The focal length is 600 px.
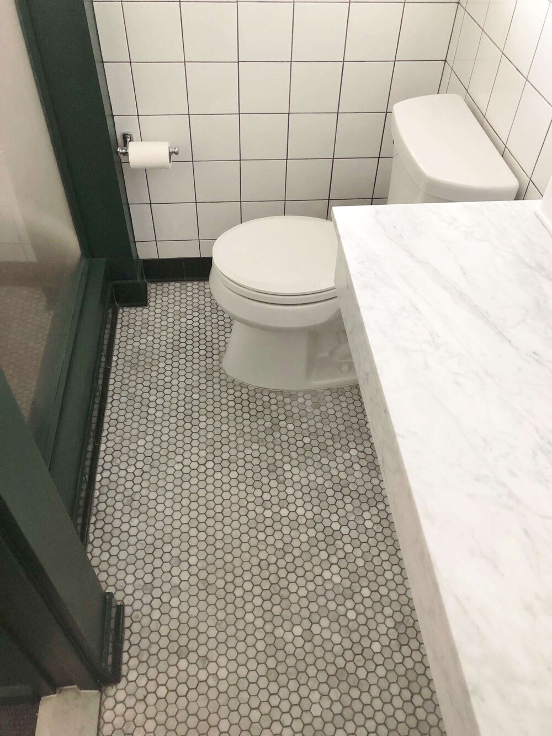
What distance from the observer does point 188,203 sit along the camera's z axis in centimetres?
195

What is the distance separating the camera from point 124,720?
1.21 metres

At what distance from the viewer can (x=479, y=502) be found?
63 centimetres

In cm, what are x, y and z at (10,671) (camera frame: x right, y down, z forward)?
(-49, 56, 111)

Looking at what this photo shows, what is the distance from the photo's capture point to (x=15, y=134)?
53.0 inches

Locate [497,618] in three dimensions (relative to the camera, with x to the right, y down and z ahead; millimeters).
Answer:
(201, 227, 547)

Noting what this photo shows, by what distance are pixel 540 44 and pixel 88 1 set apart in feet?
3.47

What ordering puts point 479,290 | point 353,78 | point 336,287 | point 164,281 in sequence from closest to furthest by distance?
point 479,290
point 336,287
point 353,78
point 164,281

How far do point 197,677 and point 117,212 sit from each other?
4.24 ft

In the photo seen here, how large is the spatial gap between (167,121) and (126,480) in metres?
1.03

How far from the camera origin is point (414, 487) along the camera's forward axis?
0.64m

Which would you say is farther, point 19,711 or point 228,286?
point 228,286

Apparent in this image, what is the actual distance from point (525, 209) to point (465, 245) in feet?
0.57

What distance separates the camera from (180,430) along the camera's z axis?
5.58ft

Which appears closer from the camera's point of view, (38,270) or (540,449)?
(540,449)

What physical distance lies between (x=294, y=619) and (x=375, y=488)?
1.32ft

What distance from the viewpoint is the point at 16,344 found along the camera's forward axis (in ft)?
4.03

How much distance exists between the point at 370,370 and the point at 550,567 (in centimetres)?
32

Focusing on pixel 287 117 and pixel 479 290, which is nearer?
pixel 479 290

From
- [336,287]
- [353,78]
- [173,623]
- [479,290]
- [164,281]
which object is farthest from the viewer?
[164,281]

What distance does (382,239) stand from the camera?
36.8 inches

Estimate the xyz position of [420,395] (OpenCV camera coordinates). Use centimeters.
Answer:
(17, 3, 72)

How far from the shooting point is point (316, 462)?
1.64 meters
